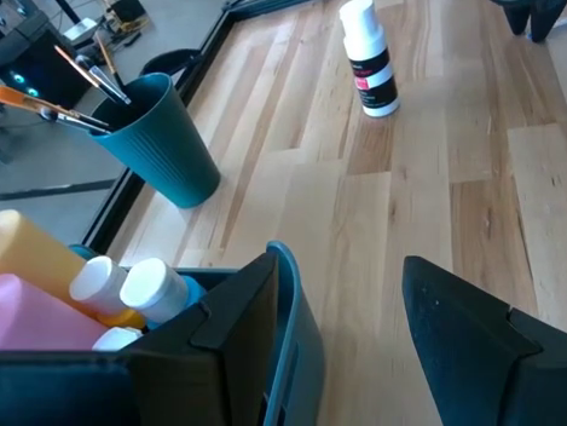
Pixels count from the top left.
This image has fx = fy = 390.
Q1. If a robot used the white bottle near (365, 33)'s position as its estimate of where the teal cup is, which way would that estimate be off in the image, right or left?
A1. right

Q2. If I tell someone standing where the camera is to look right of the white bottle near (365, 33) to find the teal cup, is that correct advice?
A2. no

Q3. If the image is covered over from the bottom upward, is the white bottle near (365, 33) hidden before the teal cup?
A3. no

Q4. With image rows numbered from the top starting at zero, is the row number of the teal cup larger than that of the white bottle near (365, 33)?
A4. yes

